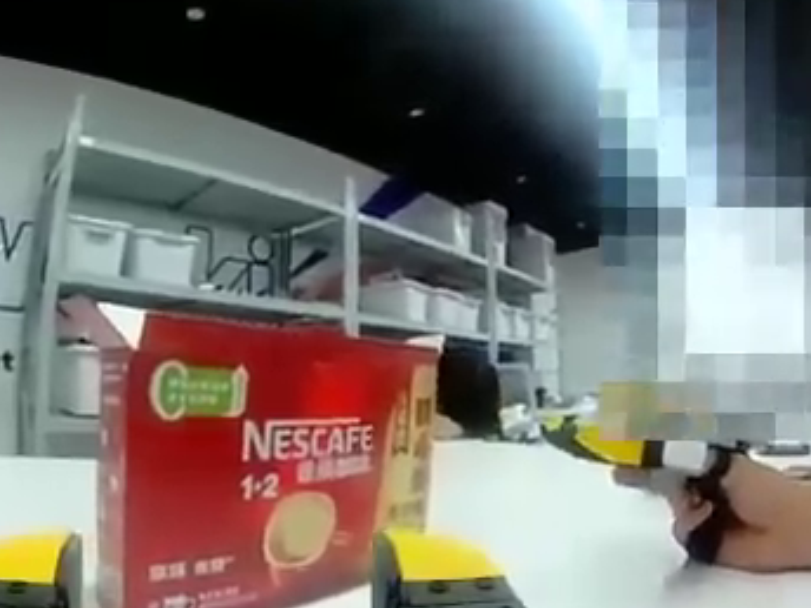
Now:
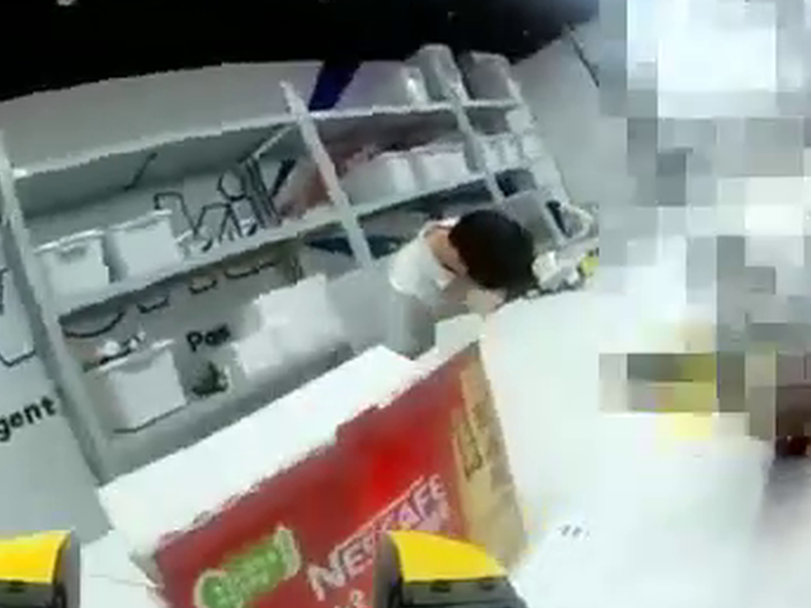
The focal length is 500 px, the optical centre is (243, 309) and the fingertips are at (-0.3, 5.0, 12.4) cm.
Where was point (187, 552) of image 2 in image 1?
[161, 338]
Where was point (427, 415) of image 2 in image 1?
[380, 374]
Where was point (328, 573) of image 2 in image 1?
[259, 440]
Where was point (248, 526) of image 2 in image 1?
[216, 348]
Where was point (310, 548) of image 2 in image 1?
[254, 404]
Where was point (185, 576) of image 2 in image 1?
[151, 360]
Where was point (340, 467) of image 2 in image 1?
[298, 356]
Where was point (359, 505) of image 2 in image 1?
[303, 400]
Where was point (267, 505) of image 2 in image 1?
[236, 341]
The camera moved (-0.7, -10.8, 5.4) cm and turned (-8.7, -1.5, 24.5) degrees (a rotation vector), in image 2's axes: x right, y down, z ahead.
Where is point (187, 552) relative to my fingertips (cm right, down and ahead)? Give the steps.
In image 1: (161, 338)
Lens distortion: too large to triangulate
Depth ≈ 18.5 cm
Right of the camera ≈ -2.3 cm
Down from the camera ≈ 9.9 cm
Offset = (right, down, depth) − fingertips = (-2.3, 9.9, 18.5) − (-0.3, 5.0, 12.4) = (-2.0, 4.9, 6.1) cm
Between the fingers? no
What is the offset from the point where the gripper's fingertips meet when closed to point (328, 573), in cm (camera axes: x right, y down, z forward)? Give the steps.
In image 1: (259, 440)
Lens distortion: too large to triangulate
Depth ≈ 21.5 cm
Right of the camera ≈ 4.2 cm
Down from the camera ≈ 12.8 cm
Offset = (right, down, depth) − fingertips = (4.2, 12.8, 21.5) − (-0.3, 5.0, 12.4) = (4.5, 7.8, 9.1) cm
Between the fingers? no
